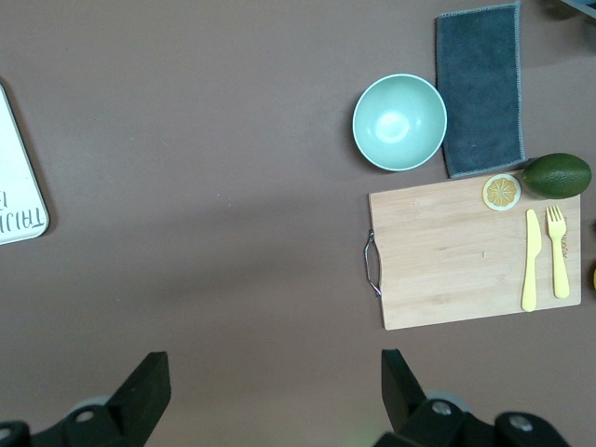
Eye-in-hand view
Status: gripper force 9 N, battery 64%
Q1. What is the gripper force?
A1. The gripper force is 9 N.

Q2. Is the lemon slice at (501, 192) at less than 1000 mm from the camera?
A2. Yes.

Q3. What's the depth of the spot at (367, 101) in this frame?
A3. The distance between the lens and the spot at (367, 101) is 525 mm.

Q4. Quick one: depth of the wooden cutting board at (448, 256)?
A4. The estimated depth of the wooden cutting board at (448, 256) from the camera is 587 mm.

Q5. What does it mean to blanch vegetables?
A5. Boil briefly, then chill in ice water

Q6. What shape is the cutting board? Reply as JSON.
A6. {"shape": "rectangle"}

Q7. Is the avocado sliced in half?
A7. No, the avocado is whole.

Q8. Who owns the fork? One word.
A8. Unknown

